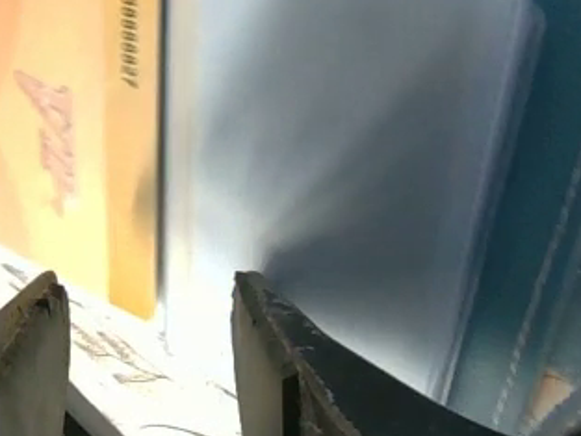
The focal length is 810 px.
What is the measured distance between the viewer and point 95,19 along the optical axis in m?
0.14

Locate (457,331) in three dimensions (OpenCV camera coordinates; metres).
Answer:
(0.025, 0.017, 0.128)

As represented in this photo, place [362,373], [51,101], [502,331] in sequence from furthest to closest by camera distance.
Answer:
[51,101]
[502,331]
[362,373]

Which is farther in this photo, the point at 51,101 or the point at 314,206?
the point at 51,101

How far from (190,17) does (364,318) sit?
0.06 metres

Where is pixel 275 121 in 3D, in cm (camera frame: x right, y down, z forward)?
(-0.3, -1.6, 13.2)

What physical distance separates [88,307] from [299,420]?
0.436ft

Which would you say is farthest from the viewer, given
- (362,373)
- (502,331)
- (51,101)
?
(51,101)

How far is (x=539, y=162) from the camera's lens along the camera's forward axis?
0.11m

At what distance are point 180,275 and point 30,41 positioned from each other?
5.7cm

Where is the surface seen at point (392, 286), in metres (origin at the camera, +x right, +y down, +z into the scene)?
(0.015, 0.011, 0.132)

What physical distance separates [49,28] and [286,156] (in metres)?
0.06

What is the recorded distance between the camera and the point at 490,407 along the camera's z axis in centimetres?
13.2

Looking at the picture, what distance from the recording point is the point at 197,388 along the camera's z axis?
0.19 meters

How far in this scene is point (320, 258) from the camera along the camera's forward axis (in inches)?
5.48

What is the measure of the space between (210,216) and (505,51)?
0.214 ft

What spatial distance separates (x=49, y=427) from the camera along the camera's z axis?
0.378ft

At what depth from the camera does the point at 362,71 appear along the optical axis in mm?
119

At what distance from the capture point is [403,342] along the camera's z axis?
0.13 m

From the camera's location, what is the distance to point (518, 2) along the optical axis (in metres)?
0.10

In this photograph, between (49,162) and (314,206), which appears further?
(49,162)

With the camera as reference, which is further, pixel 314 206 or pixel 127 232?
pixel 127 232
